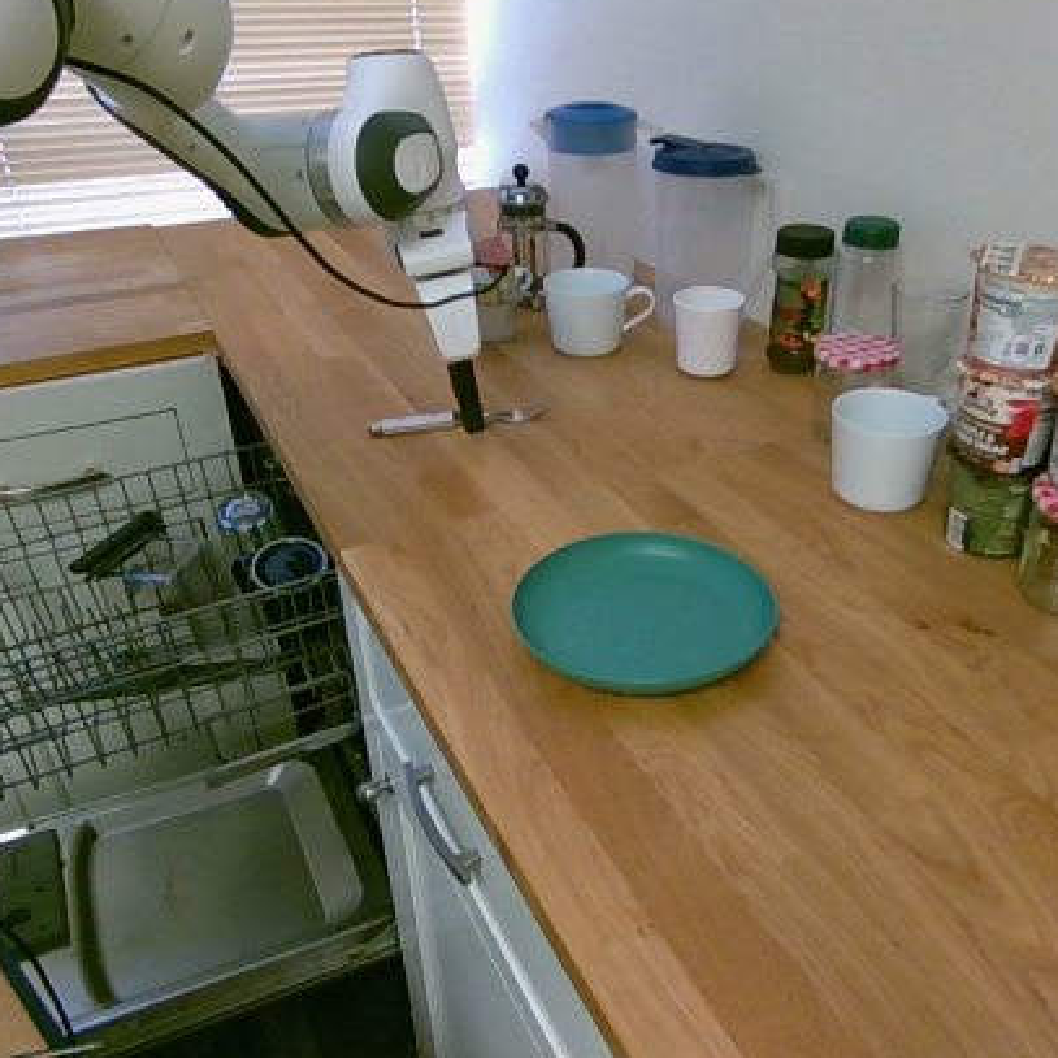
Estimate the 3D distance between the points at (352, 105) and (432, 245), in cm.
12.9
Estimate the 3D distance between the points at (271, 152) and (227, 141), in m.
0.034
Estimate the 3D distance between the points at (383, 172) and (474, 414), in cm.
26.4
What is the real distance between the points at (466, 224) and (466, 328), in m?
0.098
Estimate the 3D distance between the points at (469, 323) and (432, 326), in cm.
3.3
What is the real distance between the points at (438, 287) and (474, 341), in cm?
5.7
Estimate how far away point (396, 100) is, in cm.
83.3
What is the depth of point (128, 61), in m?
0.595
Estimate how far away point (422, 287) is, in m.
0.891
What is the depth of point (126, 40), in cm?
58.2
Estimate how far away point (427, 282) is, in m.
0.893
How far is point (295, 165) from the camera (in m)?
0.811
